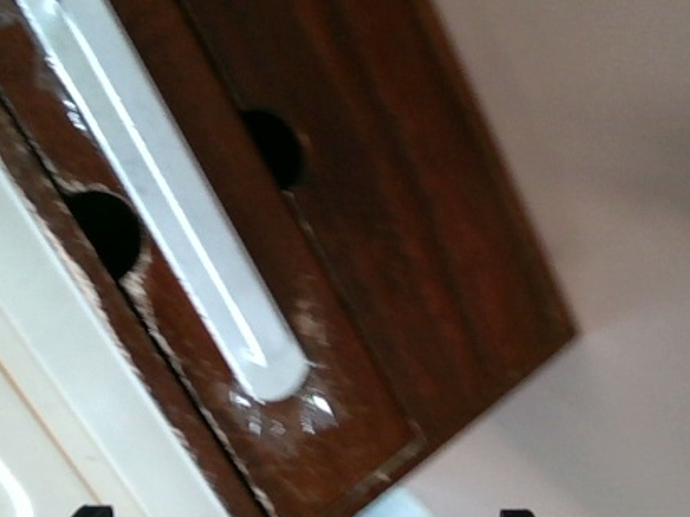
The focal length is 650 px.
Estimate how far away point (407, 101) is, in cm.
31.8
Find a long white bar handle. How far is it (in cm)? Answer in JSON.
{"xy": [155, 167], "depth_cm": 24.9}
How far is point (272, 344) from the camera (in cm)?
28.4
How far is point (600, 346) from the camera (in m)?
0.377
